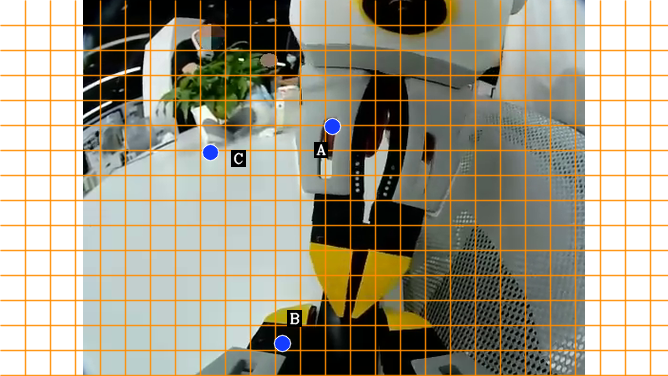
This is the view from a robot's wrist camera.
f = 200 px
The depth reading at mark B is 59 mm.
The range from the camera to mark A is 87 mm.
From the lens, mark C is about 456 mm away.
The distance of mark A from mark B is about 94 mm.
